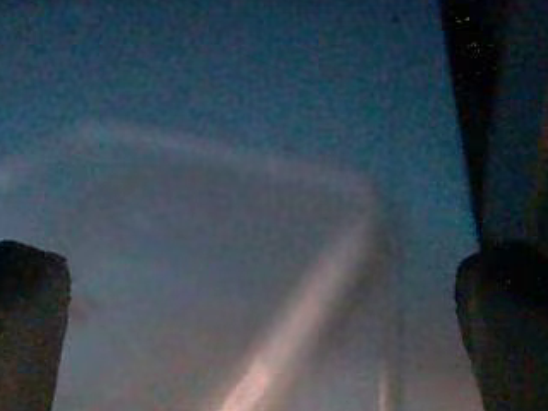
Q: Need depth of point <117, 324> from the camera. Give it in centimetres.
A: Maybe 20.5 cm.
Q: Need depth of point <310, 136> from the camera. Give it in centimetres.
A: It's 32.6 cm away.
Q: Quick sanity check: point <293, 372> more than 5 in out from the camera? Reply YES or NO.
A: YES.
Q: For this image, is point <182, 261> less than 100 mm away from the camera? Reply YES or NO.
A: NO.
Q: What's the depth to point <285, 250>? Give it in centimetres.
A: Roughly 23.8 cm from the viewpoint.
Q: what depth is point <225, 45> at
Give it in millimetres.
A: I'd estimate 461 mm.
